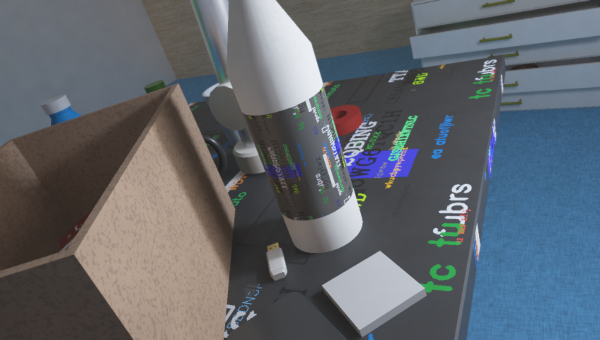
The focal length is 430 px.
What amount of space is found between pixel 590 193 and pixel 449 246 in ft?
3.90

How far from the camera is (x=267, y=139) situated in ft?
1.21

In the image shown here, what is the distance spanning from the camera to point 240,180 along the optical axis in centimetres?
61.2

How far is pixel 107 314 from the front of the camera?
221 mm

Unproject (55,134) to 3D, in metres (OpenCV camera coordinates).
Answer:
(-0.269, -0.039, 0.478)

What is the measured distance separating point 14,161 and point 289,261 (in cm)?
31.8

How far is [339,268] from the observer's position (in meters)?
0.40

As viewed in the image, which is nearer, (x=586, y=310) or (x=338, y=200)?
(x=338, y=200)

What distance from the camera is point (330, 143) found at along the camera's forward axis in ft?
1.26

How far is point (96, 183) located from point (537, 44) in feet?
5.66

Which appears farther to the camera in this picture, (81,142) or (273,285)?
(81,142)

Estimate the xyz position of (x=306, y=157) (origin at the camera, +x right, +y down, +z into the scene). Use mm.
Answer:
(5, -11, 374)

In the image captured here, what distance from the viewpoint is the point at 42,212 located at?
1.604ft

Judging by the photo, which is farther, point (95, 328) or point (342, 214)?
point (342, 214)

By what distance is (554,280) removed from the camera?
3.545 ft

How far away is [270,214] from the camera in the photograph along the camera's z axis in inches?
20.09

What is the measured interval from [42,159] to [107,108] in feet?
0.33

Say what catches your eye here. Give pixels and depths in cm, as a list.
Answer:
- tile (373, 292): 34.7 cm
- plug (276, 262): 41.6 cm
